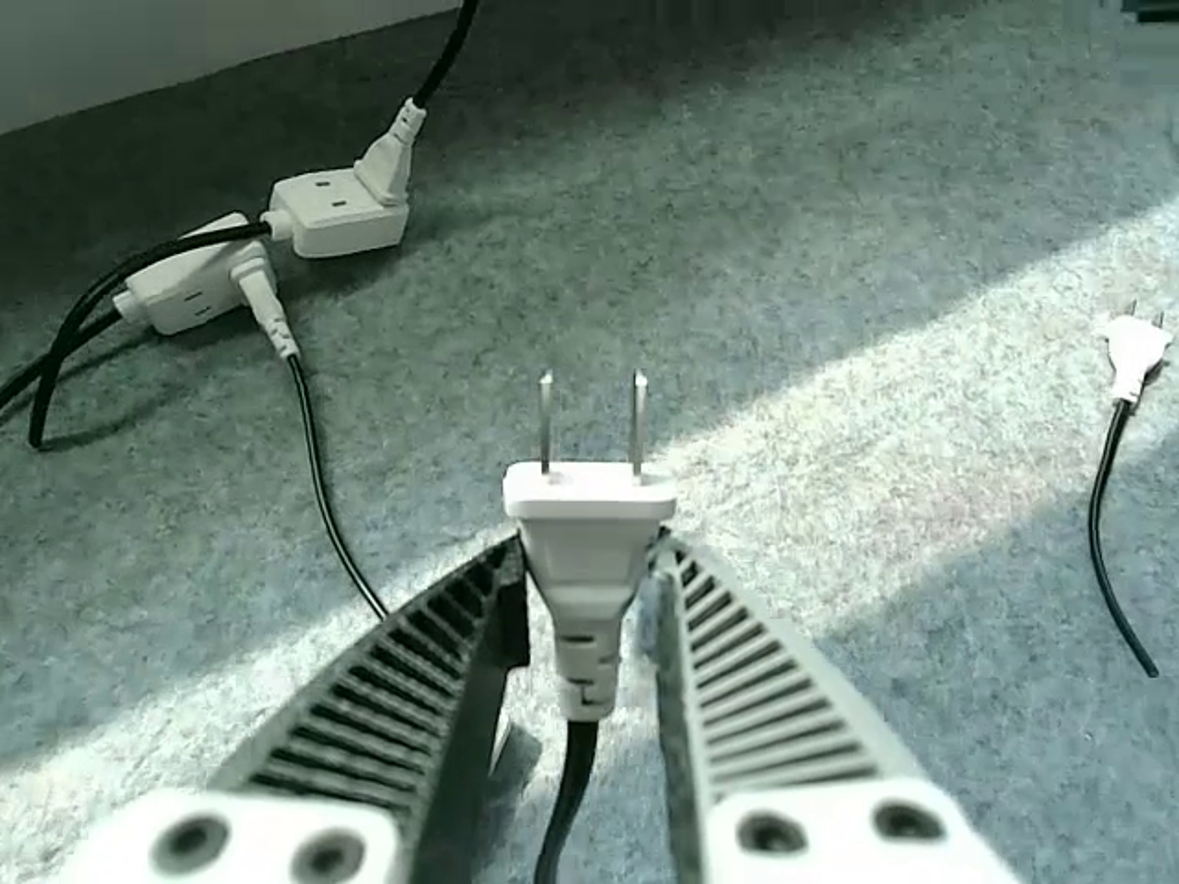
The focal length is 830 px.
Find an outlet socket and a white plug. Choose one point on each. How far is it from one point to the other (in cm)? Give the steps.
Outlet socket: at (338, 212), depth ≈ 32.5 cm
White plug: at (586, 535), depth ≈ 11.9 cm
Difference across the image ≈ 14.2 cm
Depth difference = 32.5 − 11.9 = 20.6 cm
Total distance = √(difference across the image² + depth difference²) = √(14.2² + 20.6²) = 25.0 cm
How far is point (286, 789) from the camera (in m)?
0.078
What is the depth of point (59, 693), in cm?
26.0
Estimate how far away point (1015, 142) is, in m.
0.421
